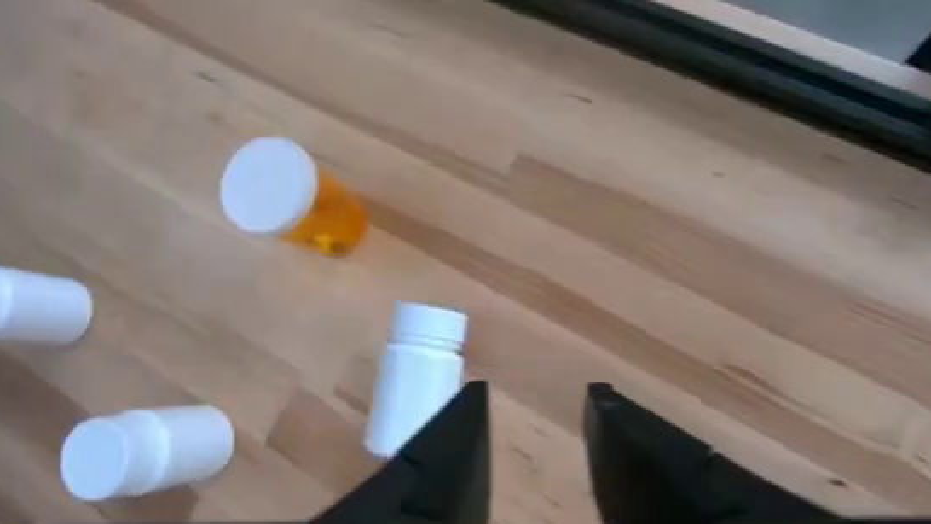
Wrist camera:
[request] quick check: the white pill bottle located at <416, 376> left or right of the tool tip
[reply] Left.
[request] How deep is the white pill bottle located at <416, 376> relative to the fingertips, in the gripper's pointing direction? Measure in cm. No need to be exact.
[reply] 13 centimeters.
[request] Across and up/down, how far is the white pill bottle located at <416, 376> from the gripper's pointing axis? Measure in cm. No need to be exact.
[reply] Left: 5 centimeters and down: 6 centimeters.
